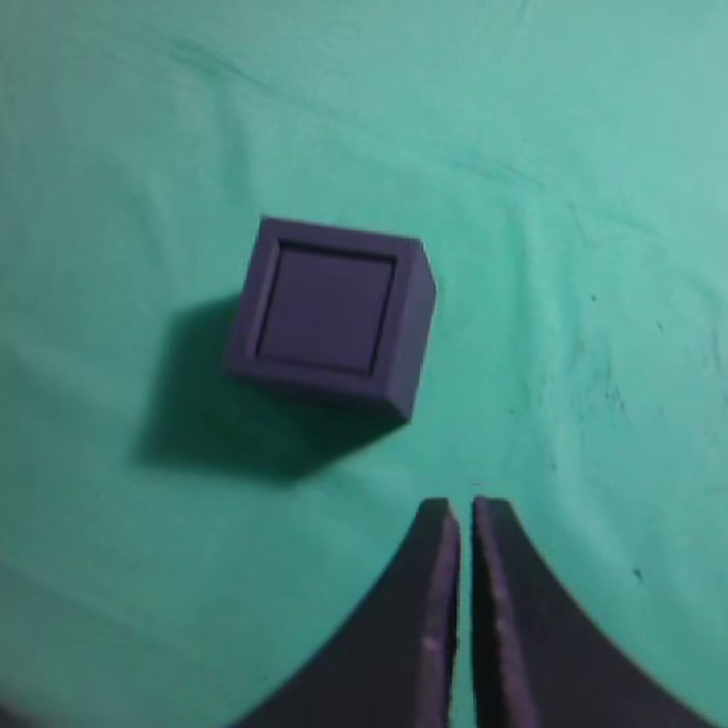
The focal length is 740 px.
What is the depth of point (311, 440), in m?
0.423
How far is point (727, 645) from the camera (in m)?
0.379
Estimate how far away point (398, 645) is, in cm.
7.6
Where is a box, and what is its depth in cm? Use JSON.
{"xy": [407, 342], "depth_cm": 37.4}
